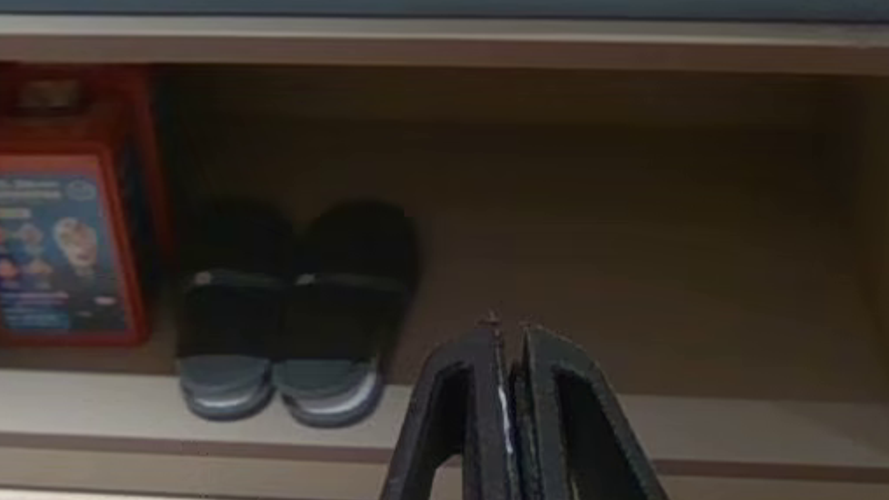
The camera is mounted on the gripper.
> 5 cm of clearance, enough for the slipper at (354,287)? (Y/N)
N
> What distance separates the slipper at (354,287) from the camera, in centimetres? Round it.
101
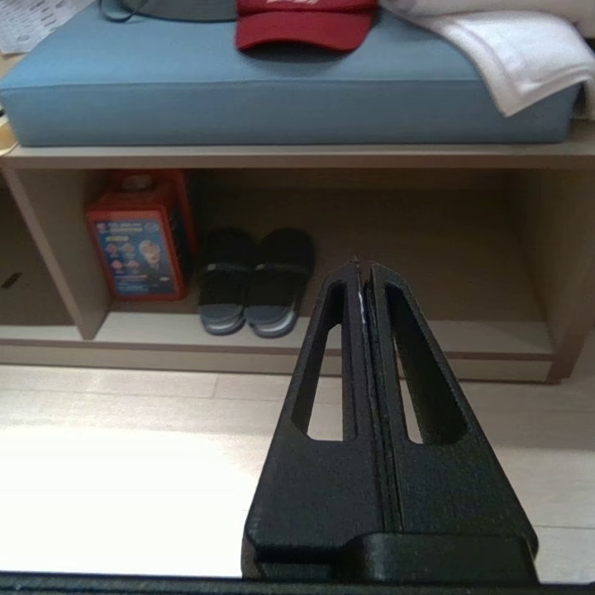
> What distance separates the slipper at (283,273) from the camera, in centimetres? Round it.
100
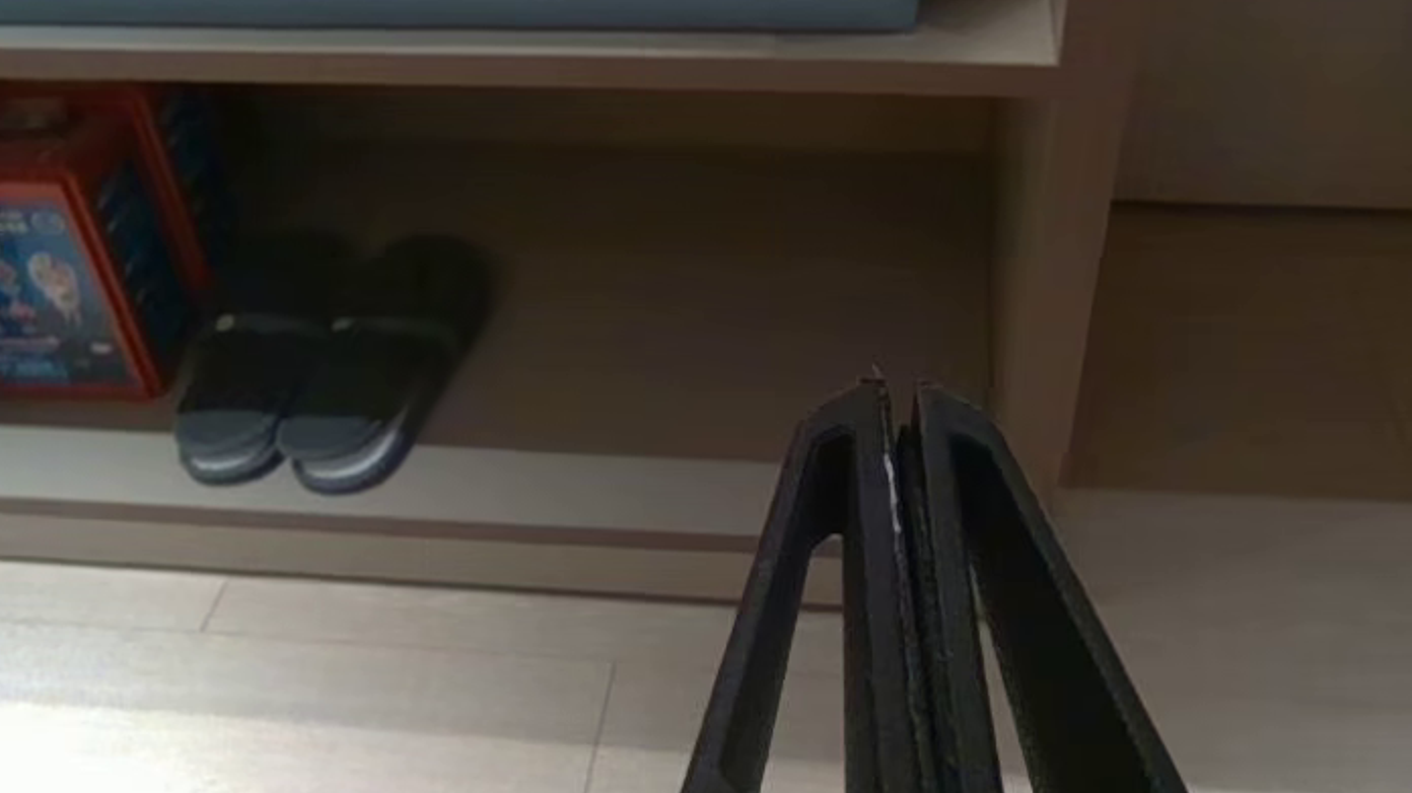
> What distance separates the slipper at (392,353) from the camera, in centimetres? Round it.
101
